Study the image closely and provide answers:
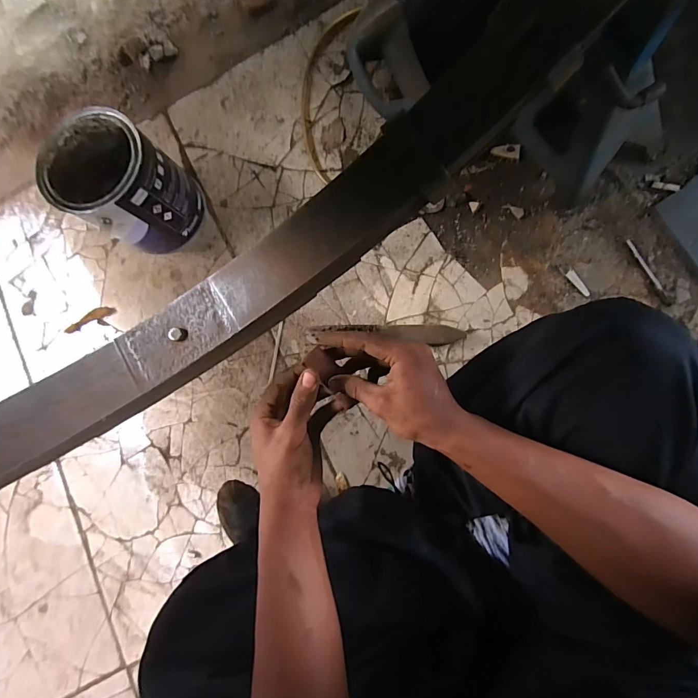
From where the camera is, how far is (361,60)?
0.560 m

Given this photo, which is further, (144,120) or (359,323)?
(144,120)

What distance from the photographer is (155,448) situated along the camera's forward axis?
628mm

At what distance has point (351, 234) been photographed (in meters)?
0.338

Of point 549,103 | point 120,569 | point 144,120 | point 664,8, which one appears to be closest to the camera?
point 664,8

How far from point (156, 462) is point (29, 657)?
31.1 cm

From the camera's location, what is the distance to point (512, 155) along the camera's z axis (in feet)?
1.859

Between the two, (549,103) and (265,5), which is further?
(265,5)

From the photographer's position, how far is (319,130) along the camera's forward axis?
24.29 inches

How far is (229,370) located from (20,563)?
41.1 cm

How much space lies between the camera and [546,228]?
0.551m

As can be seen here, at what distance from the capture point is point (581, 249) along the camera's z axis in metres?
0.535

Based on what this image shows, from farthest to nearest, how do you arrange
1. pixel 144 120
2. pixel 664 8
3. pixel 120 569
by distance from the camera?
pixel 144 120 → pixel 120 569 → pixel 664 8

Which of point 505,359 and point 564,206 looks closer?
point 505,359

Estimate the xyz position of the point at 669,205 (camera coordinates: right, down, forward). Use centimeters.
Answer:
(45.1, -20.2, 49.9)

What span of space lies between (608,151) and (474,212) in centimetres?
18.8

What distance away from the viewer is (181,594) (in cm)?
41.9

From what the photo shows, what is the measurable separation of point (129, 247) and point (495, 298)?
593 mm

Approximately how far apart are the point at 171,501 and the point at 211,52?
733 millimetres

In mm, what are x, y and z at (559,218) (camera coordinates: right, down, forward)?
(316, -195, 546)

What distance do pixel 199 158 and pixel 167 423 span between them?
0.432 metres

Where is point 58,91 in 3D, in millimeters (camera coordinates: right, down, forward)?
(-501, -450, 704)

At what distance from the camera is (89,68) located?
698 millimetres
